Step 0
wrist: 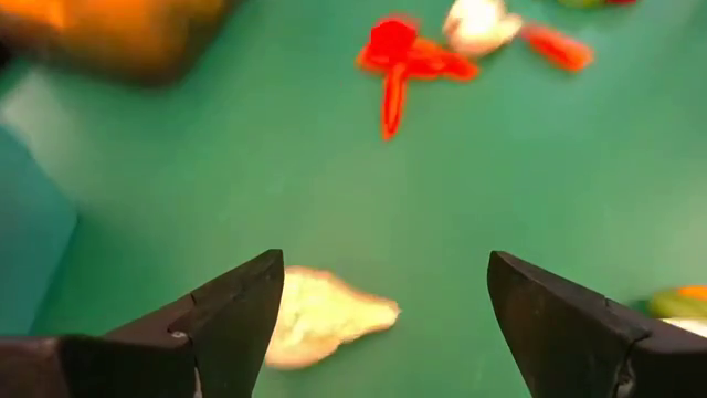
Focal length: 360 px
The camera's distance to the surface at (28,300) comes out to 0.162 meters.
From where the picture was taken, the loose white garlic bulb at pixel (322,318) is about 0.149 meters away.
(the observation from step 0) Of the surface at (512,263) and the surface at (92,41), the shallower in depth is the surface at (512,263).
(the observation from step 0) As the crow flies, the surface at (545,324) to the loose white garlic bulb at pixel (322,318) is 0.091 meters.
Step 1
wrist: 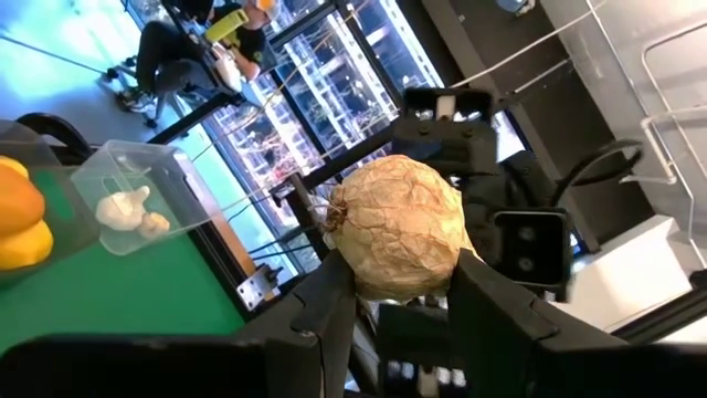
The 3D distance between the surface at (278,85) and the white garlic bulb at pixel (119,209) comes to 2.930 meters.
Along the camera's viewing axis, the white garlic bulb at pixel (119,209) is 0.449 meters out.
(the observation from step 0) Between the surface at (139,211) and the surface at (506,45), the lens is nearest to the surface at (139,211).
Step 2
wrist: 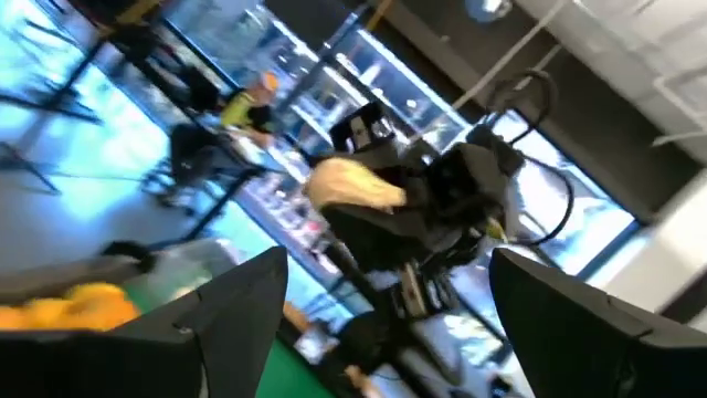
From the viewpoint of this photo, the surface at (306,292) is 2.959 meters away.
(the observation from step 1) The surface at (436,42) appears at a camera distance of 2.994 meters.
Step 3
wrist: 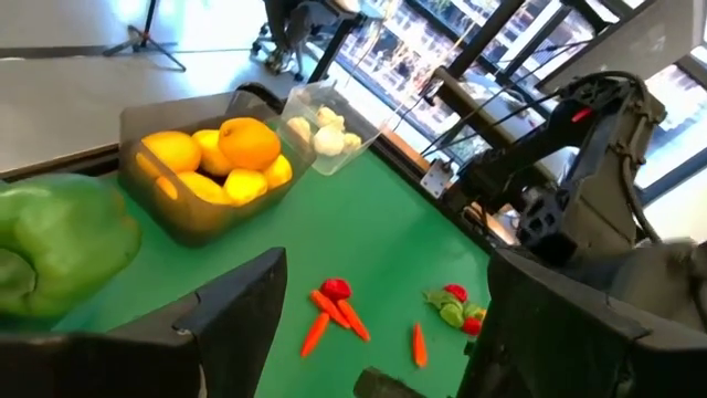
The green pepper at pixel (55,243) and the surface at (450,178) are 0.741 meters apart.
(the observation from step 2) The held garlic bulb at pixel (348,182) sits 0.210 meters from the camera.
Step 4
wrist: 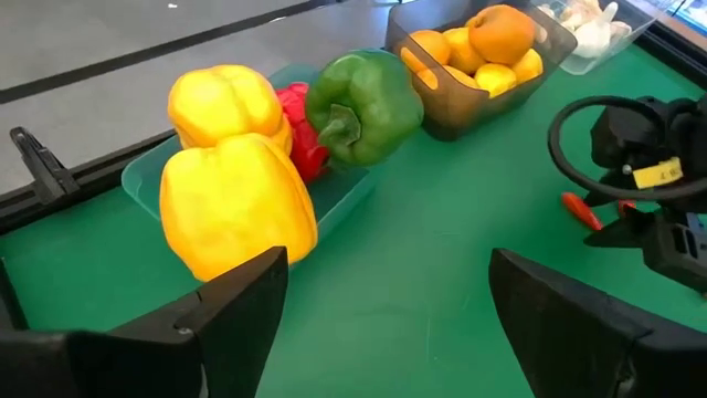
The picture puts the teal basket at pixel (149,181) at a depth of 0.243 meters.
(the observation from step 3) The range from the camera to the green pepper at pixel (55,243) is 0.183 meters.
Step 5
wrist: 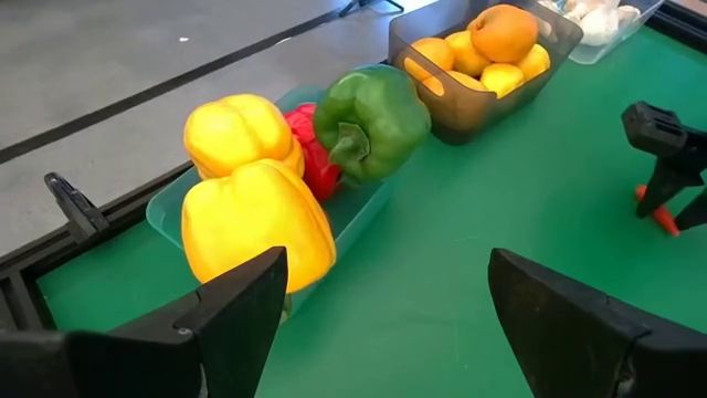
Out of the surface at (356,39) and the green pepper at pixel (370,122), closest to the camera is the green pepper at pixel (370,122).
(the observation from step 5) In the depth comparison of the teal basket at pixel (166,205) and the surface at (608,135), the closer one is the teal basket at pixel (166,205).
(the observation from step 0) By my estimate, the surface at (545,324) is 0.081 meters from the camera.
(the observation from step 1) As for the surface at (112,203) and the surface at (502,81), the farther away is the surface at (502,81).
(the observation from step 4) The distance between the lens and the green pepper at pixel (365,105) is 0.225 meters.
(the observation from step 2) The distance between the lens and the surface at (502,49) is 3.050 meters.
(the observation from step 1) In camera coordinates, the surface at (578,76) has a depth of 3.012 meters.
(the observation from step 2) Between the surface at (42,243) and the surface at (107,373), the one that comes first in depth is the surface at (107,373).
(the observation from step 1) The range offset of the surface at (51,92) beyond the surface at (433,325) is 1.523 meters.
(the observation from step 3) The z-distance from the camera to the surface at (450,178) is 0.821 meters.
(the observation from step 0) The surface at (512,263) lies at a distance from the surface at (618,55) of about 0.291 meters.
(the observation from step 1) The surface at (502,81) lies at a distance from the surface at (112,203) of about 3.193 meters.
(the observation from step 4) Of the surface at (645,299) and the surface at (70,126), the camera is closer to the surface at (645,299).
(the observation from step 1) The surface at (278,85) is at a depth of 3.159 meters.
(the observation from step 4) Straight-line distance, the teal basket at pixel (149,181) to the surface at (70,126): 1.361 meters.
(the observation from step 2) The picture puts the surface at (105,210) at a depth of 1.921 meters.
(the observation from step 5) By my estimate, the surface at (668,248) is 0.343 meters from the camera.
